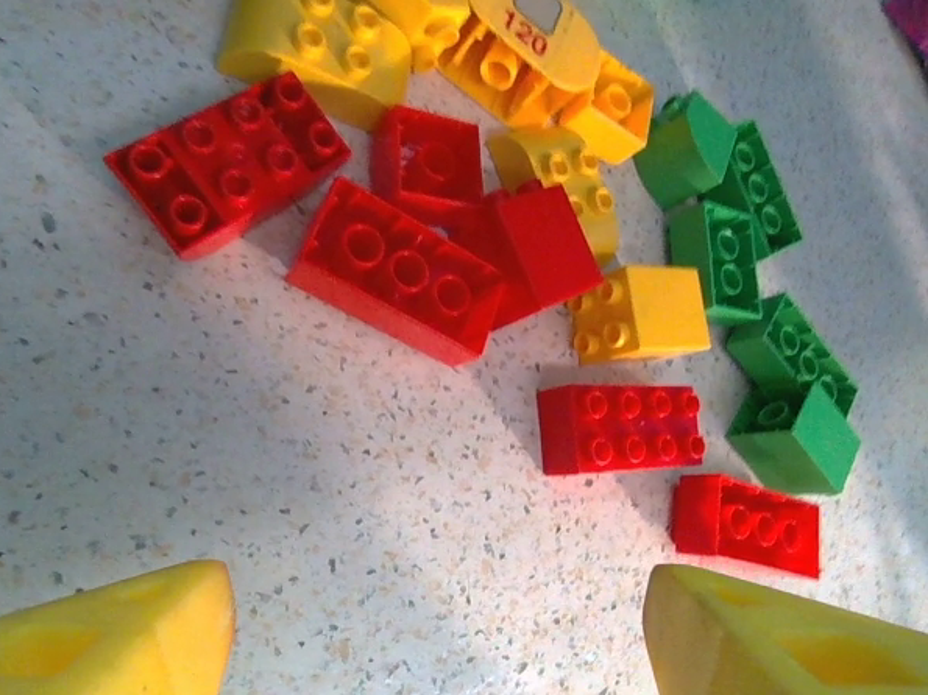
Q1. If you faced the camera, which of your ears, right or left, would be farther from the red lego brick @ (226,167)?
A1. left

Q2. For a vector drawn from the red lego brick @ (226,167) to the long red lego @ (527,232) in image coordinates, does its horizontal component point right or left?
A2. right

